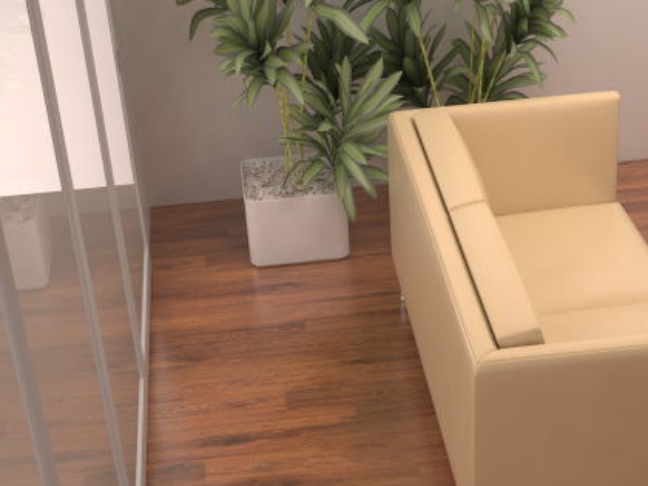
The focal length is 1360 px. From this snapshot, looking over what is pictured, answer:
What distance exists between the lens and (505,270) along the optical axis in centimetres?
396

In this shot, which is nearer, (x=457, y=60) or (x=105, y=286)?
(x=105, y=286)

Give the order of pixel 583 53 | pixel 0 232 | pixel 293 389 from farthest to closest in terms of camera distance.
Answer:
pixel 583 53
pixel 293 389
pixel 0 232

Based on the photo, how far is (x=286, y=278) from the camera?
226 inches

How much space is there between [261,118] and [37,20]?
3055mm

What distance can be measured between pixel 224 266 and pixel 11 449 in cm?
358

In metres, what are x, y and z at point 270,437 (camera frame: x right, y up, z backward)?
(-0.19, -0.68, -4.73)

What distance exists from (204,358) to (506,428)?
1.81m

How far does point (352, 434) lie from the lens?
4710 mm

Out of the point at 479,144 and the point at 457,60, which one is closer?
the point at 479,144

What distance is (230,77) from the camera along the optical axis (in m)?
6.20

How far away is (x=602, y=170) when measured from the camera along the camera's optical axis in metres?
5.24

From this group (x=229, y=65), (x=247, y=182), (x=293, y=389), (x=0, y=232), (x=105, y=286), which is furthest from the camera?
(x=247, y=182)

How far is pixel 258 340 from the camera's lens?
17.4 feet

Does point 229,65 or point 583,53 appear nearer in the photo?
point 229,65

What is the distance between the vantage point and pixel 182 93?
6208mm

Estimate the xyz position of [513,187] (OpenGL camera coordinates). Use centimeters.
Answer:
(71, 20, -523)

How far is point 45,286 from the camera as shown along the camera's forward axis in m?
2.91

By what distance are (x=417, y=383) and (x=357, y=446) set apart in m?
0.44

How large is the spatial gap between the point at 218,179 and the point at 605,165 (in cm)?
194

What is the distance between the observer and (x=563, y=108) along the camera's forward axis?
514 centimetres

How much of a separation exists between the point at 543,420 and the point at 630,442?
27cm

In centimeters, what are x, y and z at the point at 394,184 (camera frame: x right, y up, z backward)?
(26, 21, -513)
